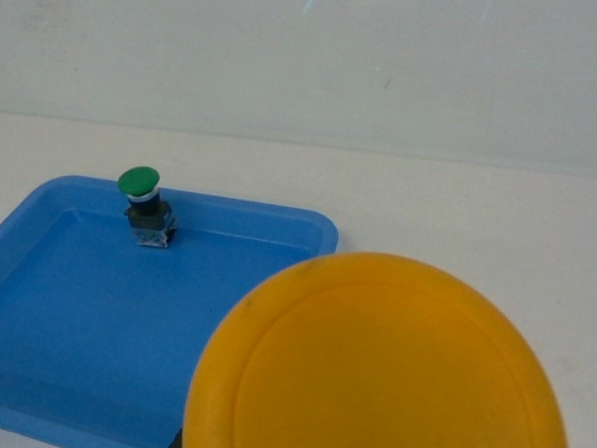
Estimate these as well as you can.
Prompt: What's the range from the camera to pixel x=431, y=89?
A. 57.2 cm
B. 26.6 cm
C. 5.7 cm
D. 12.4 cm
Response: A. 57.2 cm

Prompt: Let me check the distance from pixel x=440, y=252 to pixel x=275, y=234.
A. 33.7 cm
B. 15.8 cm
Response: B. 15.8 cm

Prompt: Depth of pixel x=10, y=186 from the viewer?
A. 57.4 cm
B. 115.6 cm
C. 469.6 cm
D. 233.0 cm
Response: A. 57.4 cm

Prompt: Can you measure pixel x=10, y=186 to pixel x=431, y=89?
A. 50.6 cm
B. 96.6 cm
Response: A. 50.6 cm

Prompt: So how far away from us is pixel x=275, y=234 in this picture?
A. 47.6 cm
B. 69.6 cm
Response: A. 47.6 cm

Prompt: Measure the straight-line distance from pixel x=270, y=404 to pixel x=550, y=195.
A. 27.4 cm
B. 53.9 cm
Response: B. 53.9 cm

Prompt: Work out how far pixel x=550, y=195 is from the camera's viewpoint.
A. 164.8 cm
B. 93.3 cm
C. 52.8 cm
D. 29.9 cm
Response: C. 52.8 cm

